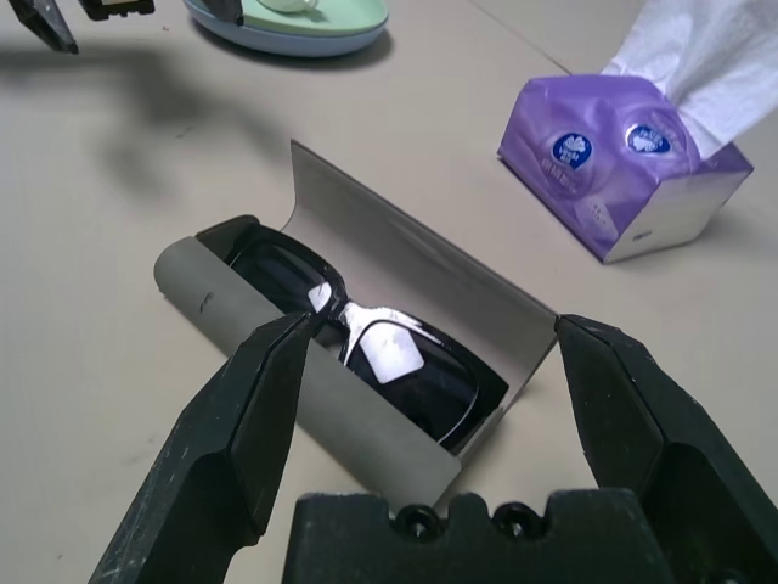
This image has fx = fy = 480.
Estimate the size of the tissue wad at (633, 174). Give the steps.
True size ≈ 14.7 cm
Edges: (527, 85), (700, 230)
Size in the image = √((700 - 527)² + (230 - 85)²) = 226 px
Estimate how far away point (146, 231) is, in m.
0.24
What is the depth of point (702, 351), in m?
0.26
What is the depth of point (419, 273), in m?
0.23
